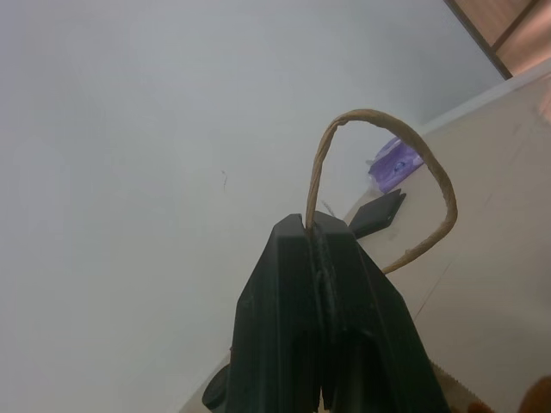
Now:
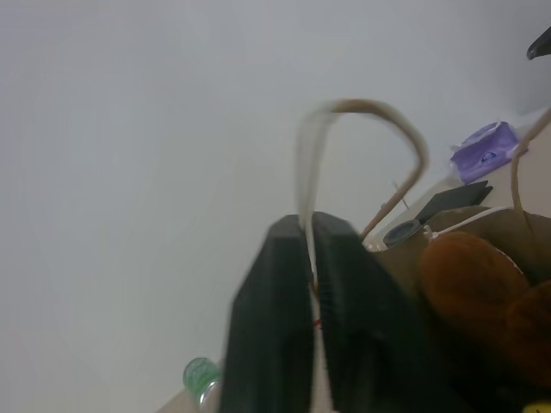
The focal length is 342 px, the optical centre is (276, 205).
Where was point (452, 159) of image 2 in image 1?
[369, 172]
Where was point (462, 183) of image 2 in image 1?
[382, 193]
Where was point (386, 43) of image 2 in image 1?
[294, 74]
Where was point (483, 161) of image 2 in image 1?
[395, 170]
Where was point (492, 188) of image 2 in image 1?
[405, 194]
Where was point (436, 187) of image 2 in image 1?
[361, 199]
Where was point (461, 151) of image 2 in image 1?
[375, 164]
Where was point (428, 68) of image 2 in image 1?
[335, 93]
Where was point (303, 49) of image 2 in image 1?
[217, 88]
